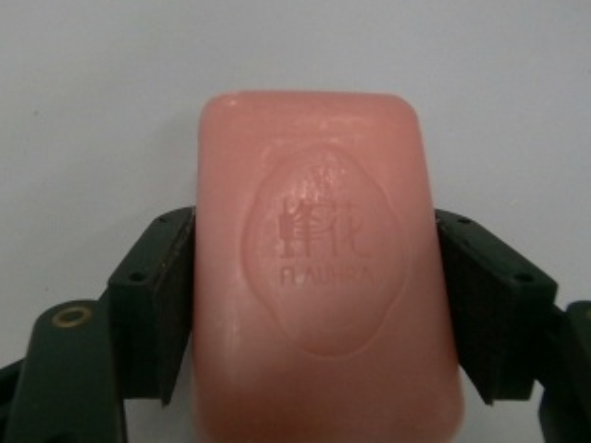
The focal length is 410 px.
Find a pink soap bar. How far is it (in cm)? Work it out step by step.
Position in the image: (325, 367)
Endpoints: (196, 267), (439, 267)
Size in the image = 439 - 196 = 243 px
Physical size ≈ 4.8 cm
Depth = focal length × physical size / size in the image = 410 × 4.8 / 243 = 8.1 cm
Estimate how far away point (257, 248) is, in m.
0.08
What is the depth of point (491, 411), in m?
0.09
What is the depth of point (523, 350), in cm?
6.9
